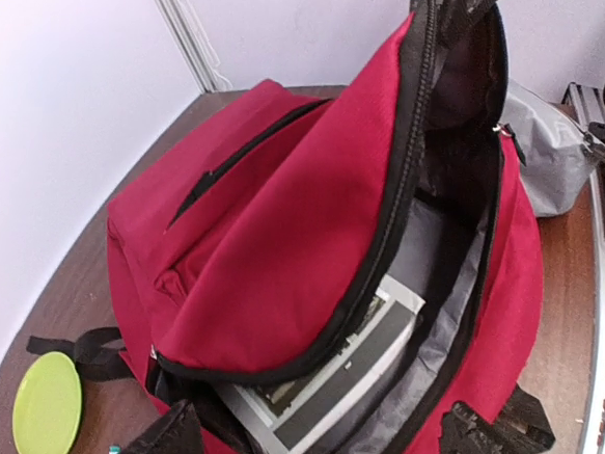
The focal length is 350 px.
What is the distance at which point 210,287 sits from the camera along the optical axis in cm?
15.1

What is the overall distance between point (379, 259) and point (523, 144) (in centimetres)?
24.3

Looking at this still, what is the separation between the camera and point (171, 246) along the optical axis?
22.8 cm

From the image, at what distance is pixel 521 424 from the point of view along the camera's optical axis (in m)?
0.191

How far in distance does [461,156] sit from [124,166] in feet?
1.954

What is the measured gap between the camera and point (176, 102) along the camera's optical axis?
687mm

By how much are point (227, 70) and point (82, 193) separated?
1.315ft

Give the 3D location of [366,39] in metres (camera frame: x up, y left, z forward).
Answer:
(0.314, -0.104, 0.522)

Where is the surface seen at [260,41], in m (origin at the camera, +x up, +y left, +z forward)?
(0.363, 0.083, 0.616)

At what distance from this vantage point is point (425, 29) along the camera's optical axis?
0.287 ft

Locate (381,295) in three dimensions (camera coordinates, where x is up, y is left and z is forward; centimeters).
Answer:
(-5.0, -5.7, 24.5)

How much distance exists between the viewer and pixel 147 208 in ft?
0.912

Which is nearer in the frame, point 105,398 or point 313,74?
point 105,398

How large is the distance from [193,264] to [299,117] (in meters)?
0.125

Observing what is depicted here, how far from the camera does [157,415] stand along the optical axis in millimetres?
283

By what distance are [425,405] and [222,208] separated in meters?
0.187

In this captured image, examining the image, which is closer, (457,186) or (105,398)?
(457,186)

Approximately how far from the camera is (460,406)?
0.263 ft

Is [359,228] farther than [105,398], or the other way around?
[105,398]

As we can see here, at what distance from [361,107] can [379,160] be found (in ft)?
0.052

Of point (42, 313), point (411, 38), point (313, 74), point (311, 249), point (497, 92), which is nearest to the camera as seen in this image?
point (411, 38)

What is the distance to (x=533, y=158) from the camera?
0.252 meters

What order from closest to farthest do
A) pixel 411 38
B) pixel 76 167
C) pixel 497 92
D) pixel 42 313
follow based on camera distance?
1. pixel 411 38
2. pixel 497 92
3. pixel 42 313
4. pixel 76 167
